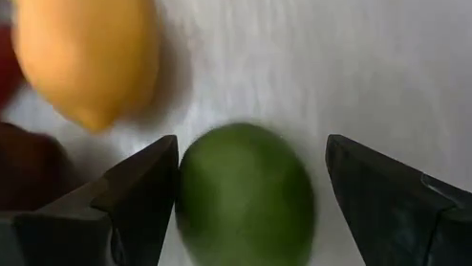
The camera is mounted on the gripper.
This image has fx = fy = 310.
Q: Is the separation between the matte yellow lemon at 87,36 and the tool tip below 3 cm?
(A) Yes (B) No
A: B
